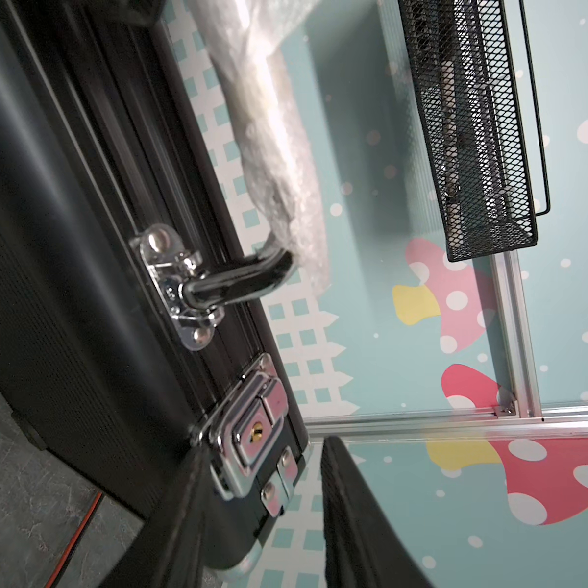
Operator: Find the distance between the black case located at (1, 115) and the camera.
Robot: The camera is separated from the black case by 74 millimetres.
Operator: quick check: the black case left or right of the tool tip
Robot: To grasp the black case, the jaws have to slide left.
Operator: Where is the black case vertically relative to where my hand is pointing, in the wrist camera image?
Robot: In the tool frame, the up-or-down offset from the tool line to the black case is 87 millimetres up.
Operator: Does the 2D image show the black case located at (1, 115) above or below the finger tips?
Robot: In the 2D image, the black case located at (1, 115) is above the finger tips.
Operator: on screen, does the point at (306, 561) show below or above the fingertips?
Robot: In the photo, the point at (306, 561) is below the fingertips.
